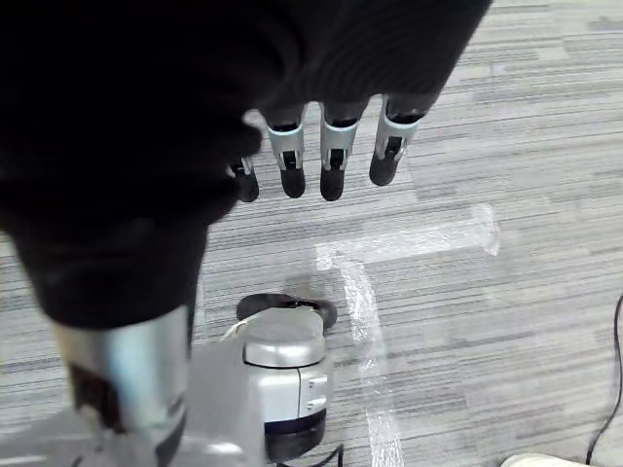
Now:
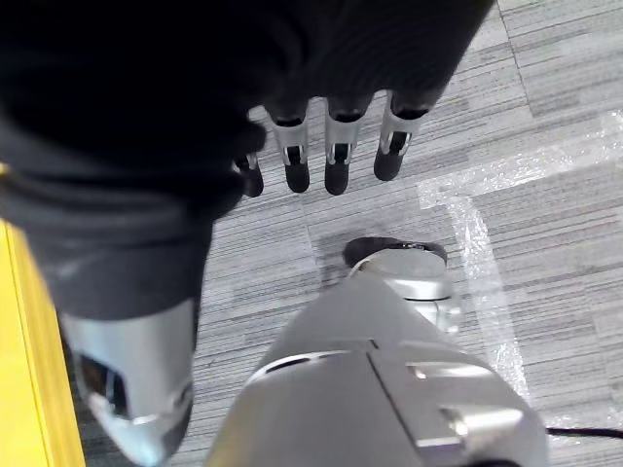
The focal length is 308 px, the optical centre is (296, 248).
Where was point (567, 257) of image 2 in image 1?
[442, 330]
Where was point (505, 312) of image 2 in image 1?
[387, 381]
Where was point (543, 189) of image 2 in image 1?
[424, 264]
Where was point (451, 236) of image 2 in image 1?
[342, 300]
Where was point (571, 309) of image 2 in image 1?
[445, 382]
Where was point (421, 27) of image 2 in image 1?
on the gripper
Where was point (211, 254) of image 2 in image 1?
hidden
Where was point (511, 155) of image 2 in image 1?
[398, 230]
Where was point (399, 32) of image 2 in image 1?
on the gripper
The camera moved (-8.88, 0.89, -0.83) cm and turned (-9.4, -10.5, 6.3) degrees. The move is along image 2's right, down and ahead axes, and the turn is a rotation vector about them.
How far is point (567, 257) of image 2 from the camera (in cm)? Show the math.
Same point in image 1: (442, 330)
Lens distortion: small
With the camera's turn undone = (442, 330) rotated by (9.4, 10.5, -6.3) degrees = (520, 263)
Parallax in x = 520 − 567 = -47 px
Pixels from centre = 520 − 296 = 224 px
Depth = (focal length × move right − pixels from centre × move ahead) / parallax = (308 × (-8.88) − 224 × (-0.83)) / (-47) = (-2735.04 − (-185.92)) / (-47) = -2549.12 / (-47) = 54.2 cm
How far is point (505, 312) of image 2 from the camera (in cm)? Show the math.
Same point in image 1: (387, 381)
Lens distortion: small
With the camera's turn undone = (387, 381) rotated by (9.4, 10.5, -6.3) degrees = (458, 318)
Parallax in x = 458 − 505 = -47 px
Pixels from centre = 458 − 296 = 162 px
Depth = (focal length × move right − pixels from centre × move ahead) / parallax = (308 × (-8.88) − 162 × (-0.83)) / (-47) = (-2735.04 − (-134.46)) / (-47) = -2600.58 / (-47) = 55.3 cm
